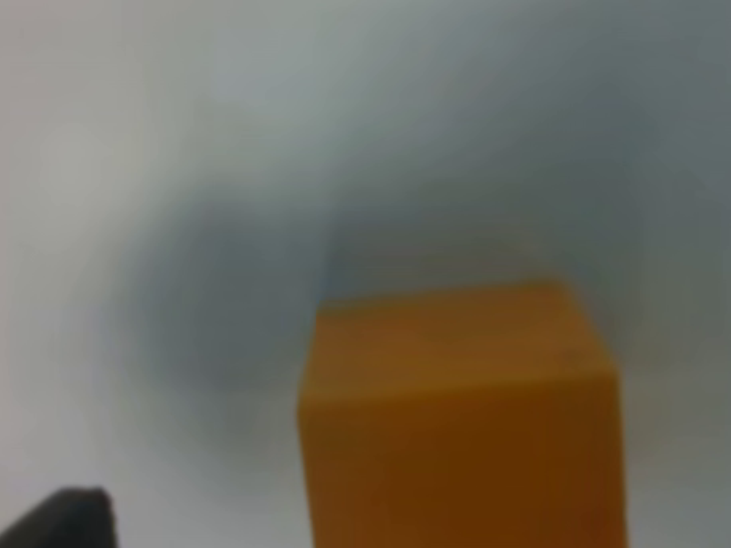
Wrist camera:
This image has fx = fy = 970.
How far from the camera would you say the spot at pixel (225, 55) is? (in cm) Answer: 15.0 centimeters
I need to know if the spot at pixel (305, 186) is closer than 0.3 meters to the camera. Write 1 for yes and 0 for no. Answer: 1
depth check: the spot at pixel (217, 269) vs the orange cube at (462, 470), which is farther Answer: the spot at pixel (217, 269)
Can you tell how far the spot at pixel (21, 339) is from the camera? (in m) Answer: 0.160 meters
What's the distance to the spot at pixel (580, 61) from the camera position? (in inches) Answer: 5.9 inches
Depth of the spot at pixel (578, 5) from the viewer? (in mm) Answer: 148 millimeters
